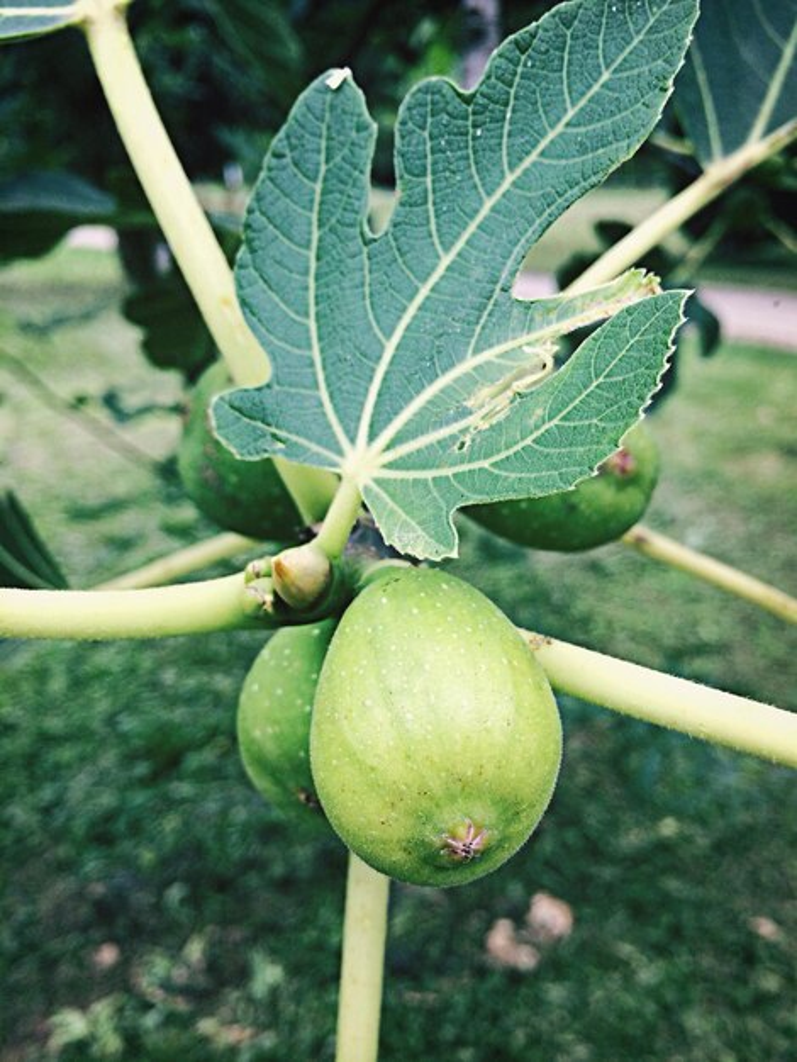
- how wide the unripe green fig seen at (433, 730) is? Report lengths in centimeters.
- 3.7 cm
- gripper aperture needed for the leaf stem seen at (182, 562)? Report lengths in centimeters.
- 0.5 cm
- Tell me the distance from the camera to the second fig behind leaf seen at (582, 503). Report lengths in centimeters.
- 31.1 cm
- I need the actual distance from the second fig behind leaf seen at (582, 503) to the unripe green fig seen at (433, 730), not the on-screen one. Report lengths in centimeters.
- 8.2 cm
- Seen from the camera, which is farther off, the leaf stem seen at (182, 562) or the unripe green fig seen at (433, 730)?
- the leaf stem
